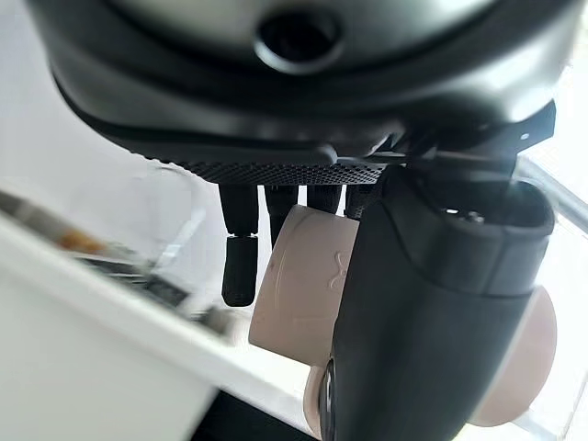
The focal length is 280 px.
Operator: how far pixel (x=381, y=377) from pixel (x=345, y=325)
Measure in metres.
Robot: 0.017 metres
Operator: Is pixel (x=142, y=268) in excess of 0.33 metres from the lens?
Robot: yes
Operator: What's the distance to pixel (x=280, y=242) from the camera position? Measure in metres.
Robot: 0.126 metres
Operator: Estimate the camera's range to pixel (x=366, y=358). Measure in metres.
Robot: 0.074 metres
